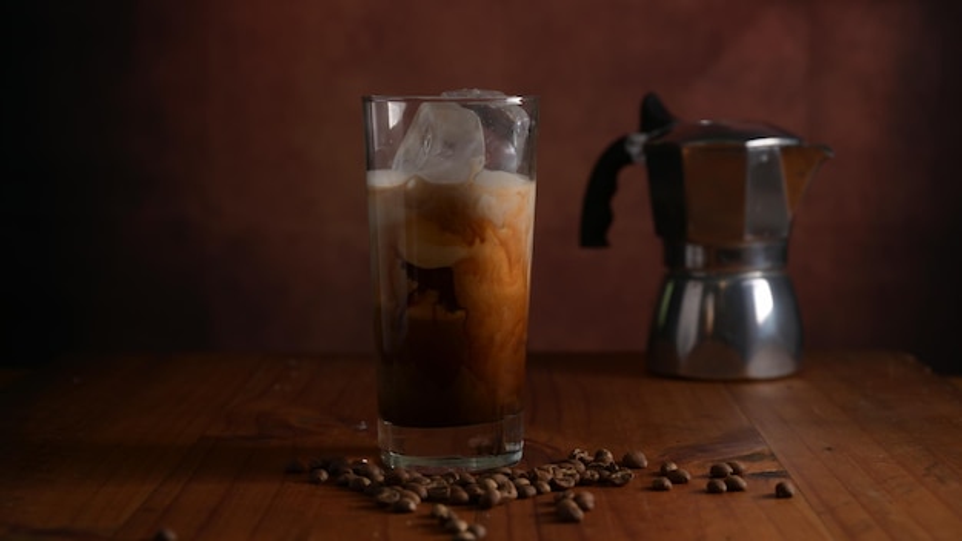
[INFO] grip width for the ice cube at pixel (441, 145): 3.4 cm
[INFO] distance camera to the glass rim: 80.9 cm
[INFO] lens-to-ice cube at pixel (441, 145) distance: 81.4 cm
[INFO] width of the iced coffee drink: 6.3 cm
[INFO] the glass rim longest dimension: 7.1 cm
